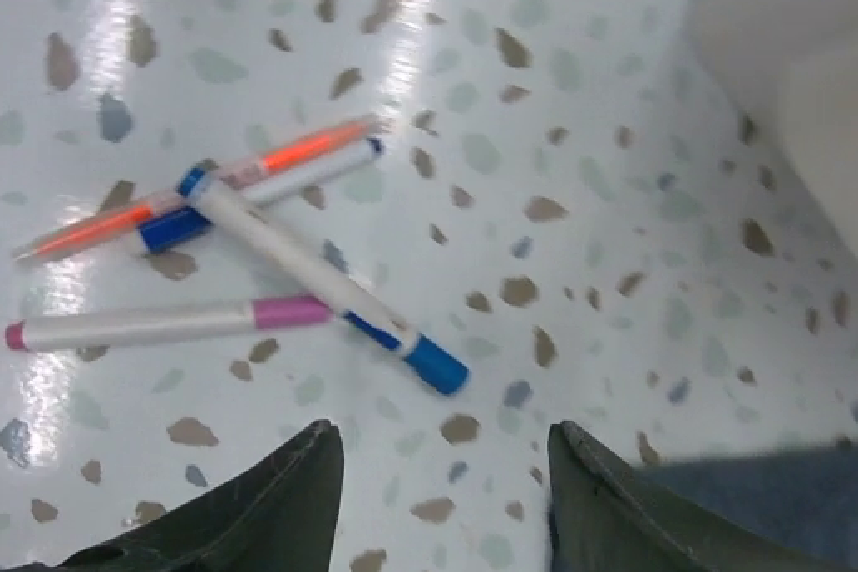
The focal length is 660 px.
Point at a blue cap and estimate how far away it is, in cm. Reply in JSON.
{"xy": [441, 371], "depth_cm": 29.2}
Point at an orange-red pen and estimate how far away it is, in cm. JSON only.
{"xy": [248, 172], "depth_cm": 26.8}
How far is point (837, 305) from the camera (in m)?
0.368
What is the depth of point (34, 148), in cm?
25.1
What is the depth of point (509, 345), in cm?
31.5
